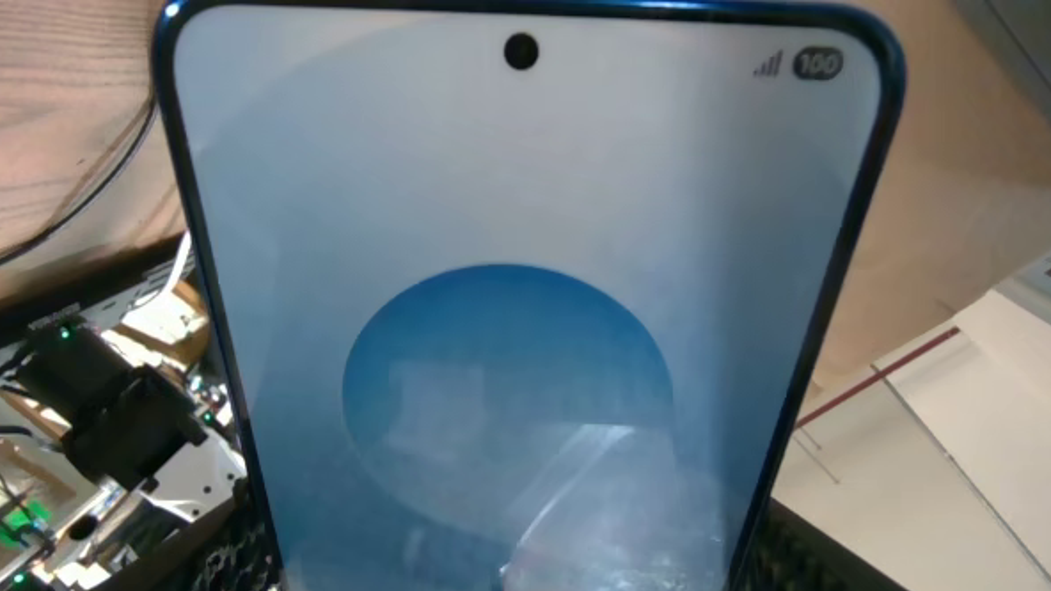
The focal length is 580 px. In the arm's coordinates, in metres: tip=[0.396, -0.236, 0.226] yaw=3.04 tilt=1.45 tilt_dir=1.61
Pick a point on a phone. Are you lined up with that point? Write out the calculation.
Phone: at (528, 194)
Spot straight below the gripper: (500, 524)
Error right in the image: about 0.042 m
Error up in the image: about 0.012 m
Image right, in the arm's axes = (cos(yaw), sin(yaw)) = (cos(3.04), sin(3.04)) = (-0.995, 0.101)
Image up, in the arm's axes = (-sin(yaw), cos(yaw)) = (-0.101, -0.995)
Move = error right * image right + error up * image up = 0.042 * (-0.995, 0.101) + 0.012 * (-0.101, -0.995) = (-0.043, -0.008) m
New position = tip + move = (0.396, -0.236) + (-0.043, -0.008) = (0.353, -0.244) m
Length of the move = sqrt((-0.043)^2 + (-0.008)^2) = 0.044 m
Lined up (within 0.02 m)? 0.044 >= 0.02, so no
